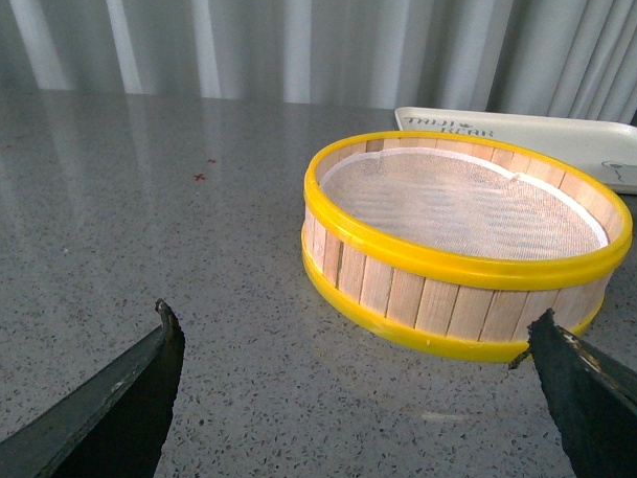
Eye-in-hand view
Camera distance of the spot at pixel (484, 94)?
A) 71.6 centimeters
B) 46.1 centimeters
A) 71.6 centimeters
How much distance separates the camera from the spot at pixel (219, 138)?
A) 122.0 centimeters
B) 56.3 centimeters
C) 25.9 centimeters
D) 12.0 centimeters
B) 56.3 centimeters
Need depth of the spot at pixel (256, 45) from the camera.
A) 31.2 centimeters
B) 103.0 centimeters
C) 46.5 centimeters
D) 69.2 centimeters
D) 69.2 centimeters
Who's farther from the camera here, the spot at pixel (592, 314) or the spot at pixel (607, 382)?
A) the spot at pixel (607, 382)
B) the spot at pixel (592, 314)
B) the spot at pixel (592, 314)
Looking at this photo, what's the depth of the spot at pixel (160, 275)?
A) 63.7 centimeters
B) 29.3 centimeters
B) 29.3 centimeters
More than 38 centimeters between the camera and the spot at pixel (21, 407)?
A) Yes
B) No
B) No
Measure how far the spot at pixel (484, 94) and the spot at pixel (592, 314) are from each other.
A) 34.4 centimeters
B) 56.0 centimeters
B) 56.0 centimeters
